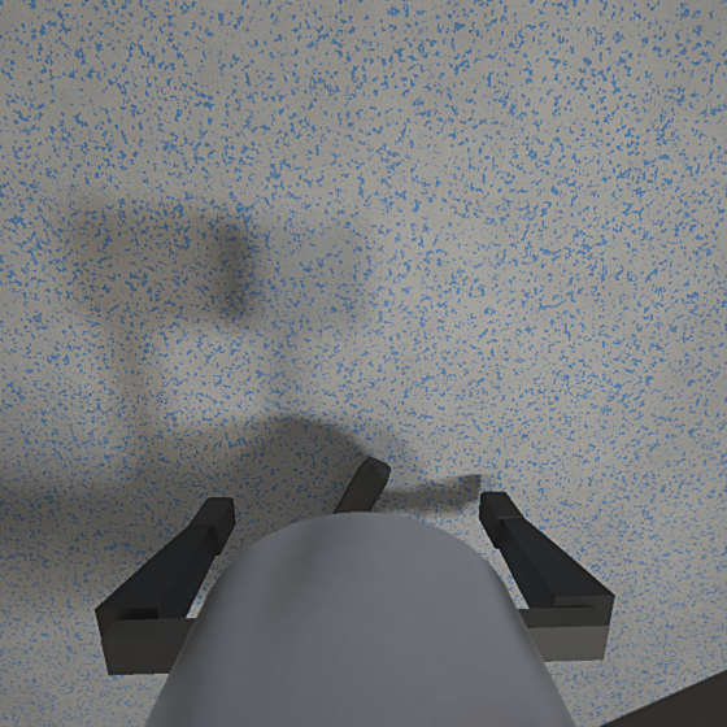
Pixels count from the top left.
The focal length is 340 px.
| closest between the spot at column 30, row 375 and the spot at column 375, row 4 | spot at column 375, row 4 |
| range the plug at column 365, row 487 to the spot at column 282, row 510 (mm) | 42 |
| more distant of the spot at column 226, row 190 / the plug at column 365, row 487 | plug at column 365, row 487 |
| depth to the spot at column 282, row 510 (mm) | 153 |
